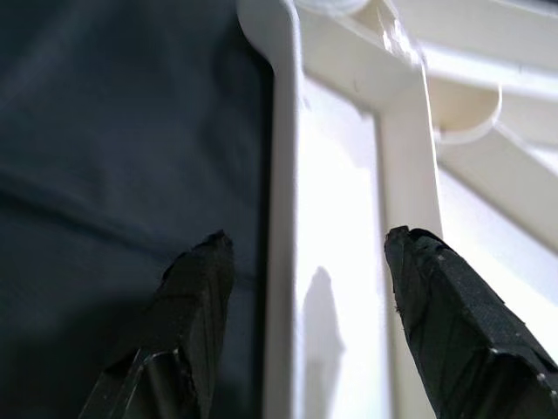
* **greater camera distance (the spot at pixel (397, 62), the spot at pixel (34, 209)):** The spot at pixel (397, 62)
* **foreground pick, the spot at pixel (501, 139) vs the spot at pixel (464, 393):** The spot at pixel (464, 393)
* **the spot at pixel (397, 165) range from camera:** 17.8 centimeters
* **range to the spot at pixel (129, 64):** 15.0 centimeters
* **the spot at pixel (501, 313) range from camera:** 6.5 centimeters
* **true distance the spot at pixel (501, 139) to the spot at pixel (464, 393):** 16.6 centimeters
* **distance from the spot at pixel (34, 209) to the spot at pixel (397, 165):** 15.4 centimeters
